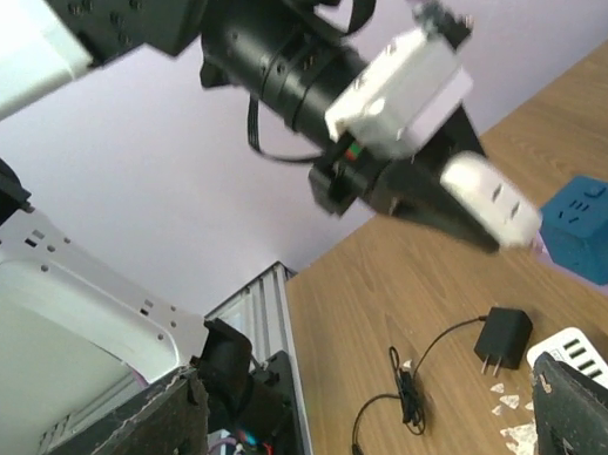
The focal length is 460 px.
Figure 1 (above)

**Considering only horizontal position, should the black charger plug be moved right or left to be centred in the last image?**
left

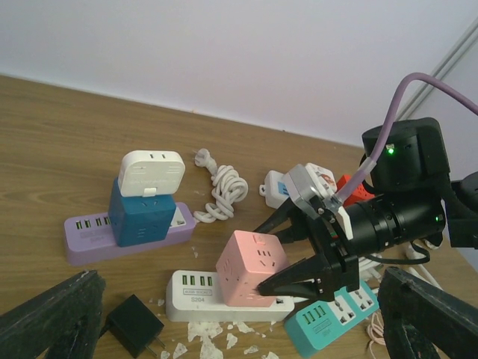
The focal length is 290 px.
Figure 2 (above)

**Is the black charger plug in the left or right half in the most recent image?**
left

